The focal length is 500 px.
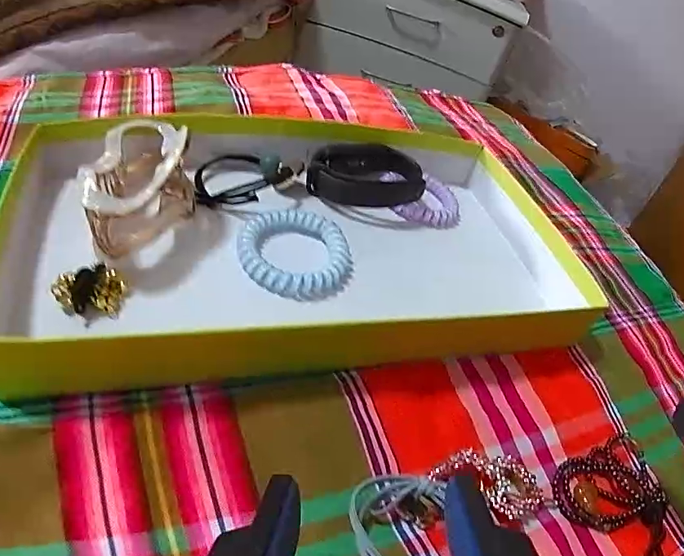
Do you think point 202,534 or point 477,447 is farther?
point 477,447

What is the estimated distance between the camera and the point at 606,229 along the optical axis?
0.371 meters

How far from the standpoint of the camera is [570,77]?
1.166 m

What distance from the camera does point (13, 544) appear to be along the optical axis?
0.115 meters

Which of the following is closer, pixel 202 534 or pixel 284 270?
pixel 202 534

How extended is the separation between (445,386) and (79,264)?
17.1cm

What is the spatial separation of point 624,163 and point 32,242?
4.922 ft

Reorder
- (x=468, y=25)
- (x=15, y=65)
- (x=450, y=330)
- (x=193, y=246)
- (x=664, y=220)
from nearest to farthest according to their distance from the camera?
(x=450, y=330)
(x=193, y=246)
(x=15, y=65)
(x=468, y=25)
(x=664, y=220)

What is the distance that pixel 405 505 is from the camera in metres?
0.163

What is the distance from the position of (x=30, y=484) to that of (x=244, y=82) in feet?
1.069

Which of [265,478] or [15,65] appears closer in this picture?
[265,478]

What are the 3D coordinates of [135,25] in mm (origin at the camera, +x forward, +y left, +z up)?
(536, 256, 324)

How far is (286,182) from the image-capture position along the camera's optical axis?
0.269 m

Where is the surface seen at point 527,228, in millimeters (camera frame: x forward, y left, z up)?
(291, -112, 33)

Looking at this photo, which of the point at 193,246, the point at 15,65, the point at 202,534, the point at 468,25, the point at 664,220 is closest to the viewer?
the point at 202,534

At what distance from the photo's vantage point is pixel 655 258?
3.907 ft

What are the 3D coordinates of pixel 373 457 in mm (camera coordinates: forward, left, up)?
(174, -11, -65)

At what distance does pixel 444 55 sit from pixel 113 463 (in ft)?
3.040

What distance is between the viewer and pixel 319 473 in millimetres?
165

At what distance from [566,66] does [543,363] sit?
120.7 centimetres

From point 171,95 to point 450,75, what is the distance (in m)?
0.716

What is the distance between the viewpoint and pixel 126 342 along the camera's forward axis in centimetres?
14.8

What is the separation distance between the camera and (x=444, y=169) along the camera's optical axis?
331mm
